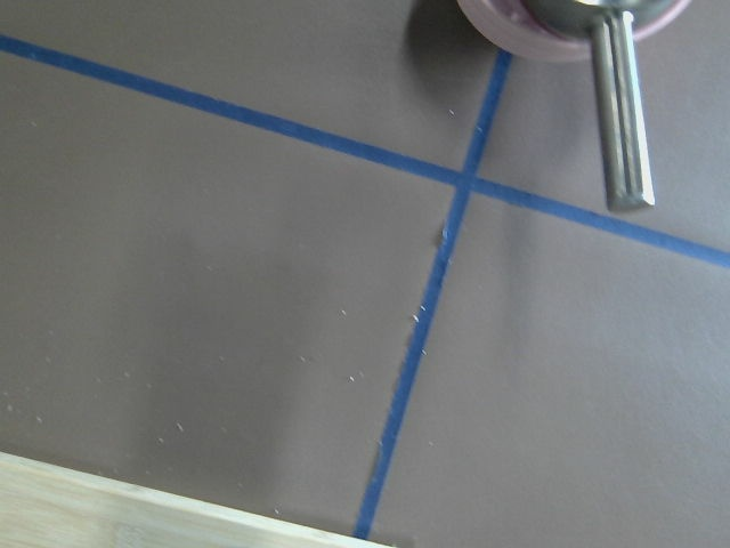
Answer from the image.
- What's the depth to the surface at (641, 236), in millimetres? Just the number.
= 353
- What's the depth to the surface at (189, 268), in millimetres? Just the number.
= 338
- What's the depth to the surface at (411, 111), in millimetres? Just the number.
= 348
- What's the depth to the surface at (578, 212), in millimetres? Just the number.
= 351
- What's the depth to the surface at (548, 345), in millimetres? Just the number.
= 347
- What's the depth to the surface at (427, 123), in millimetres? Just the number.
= 348
